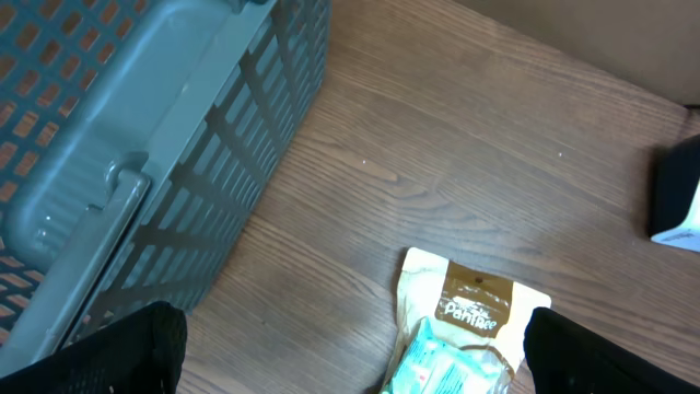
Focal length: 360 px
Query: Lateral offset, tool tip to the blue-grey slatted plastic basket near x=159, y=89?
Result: Seen from the wrist camera, the blue-grey slatted plastic basket is offset from the fingertips by 23.3 centimeters left.
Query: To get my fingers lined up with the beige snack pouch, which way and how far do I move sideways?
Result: For the fingers to line up with the beige snack pouch, the hand should shift 12.7 centimeters right.
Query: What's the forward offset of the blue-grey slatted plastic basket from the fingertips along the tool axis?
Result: Moving straight along its axis, the tool tip reaches the level of the blue-grey slatted plastic basket after 37.1 centimeters.
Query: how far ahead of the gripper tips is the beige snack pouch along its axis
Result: Depth-wise, along the approach, the beige snack pouch lies in front of the fingers by 20.1 centimeters.
